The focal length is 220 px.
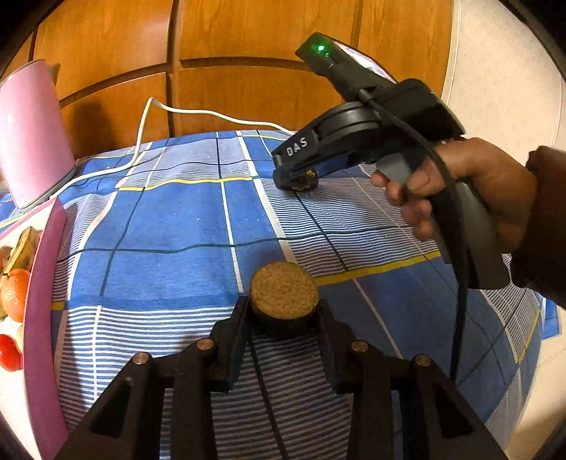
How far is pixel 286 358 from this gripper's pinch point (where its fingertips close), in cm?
3.7

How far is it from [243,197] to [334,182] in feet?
0.40

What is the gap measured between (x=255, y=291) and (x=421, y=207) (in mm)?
109

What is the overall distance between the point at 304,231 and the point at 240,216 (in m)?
0.06

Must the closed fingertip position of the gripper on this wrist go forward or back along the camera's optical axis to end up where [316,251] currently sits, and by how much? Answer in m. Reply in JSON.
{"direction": "forward", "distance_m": 0.035}

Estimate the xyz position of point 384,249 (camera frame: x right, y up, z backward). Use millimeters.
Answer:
(91, -3, -177)

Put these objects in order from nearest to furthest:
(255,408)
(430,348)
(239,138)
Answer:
(255,408), (430,348), (239,138)

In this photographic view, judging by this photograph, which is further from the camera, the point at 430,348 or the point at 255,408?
the point at 430,348

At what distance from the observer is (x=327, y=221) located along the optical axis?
0.20 m

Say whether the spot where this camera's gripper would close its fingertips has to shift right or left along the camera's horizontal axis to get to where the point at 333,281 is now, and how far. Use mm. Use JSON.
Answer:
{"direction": "right", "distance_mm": 35}

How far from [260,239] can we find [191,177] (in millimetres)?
131

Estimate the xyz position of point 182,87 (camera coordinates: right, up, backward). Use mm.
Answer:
(-192, 309, -306)

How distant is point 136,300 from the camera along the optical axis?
109 millimetres

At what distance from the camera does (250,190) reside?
0.727ft

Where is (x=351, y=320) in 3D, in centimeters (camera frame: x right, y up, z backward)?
(4.2, -4.5, -12.2)

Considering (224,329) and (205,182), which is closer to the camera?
(224,329)

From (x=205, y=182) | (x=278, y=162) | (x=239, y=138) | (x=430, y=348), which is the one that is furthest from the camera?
(x=239, y=138)

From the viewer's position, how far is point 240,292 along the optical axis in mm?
130

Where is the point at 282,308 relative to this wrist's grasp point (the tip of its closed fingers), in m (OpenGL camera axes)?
(0.001, 0.006, 0.033)

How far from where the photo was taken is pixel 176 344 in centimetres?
9.7

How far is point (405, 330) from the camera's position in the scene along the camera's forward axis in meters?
0.12

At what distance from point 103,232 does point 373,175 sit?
22.4 cm

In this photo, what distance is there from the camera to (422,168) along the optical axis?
9.8cm

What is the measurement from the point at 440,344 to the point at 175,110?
0.45 meters

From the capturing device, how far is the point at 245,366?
0.10m

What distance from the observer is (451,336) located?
0.364 ft

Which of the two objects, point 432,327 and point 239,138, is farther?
point 239,138
